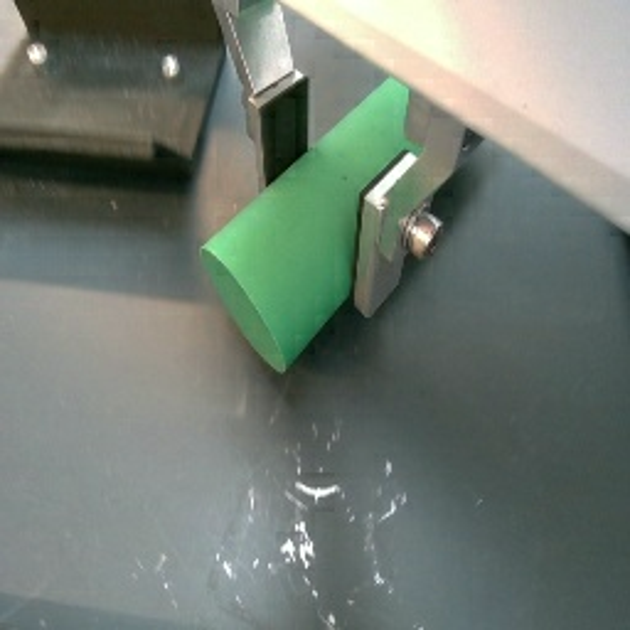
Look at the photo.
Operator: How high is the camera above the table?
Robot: 13.8 cm.
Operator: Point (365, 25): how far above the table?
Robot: 9.5 cm.
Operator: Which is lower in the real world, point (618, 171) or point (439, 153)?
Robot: Point (439, 153).
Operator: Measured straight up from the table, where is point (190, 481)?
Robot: 0.0 cm.
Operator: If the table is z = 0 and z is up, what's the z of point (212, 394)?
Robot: 0.0 cm.
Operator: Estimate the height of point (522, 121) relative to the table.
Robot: 9.6 cm.
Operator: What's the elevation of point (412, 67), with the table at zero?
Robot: 9.4 cm.
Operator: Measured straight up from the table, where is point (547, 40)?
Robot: 10.4 cm.
